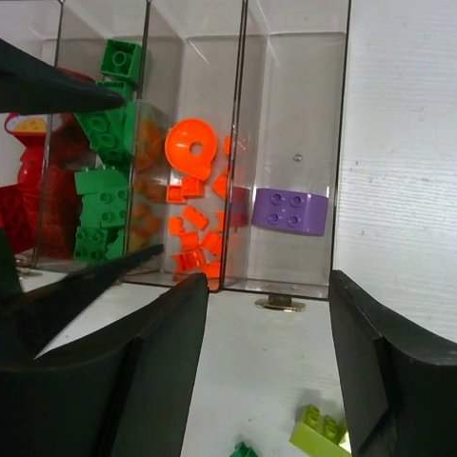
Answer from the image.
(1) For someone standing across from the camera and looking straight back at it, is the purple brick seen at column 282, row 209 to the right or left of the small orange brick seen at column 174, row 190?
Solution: left
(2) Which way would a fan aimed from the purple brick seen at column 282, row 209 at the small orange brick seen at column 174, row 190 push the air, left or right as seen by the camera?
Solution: left
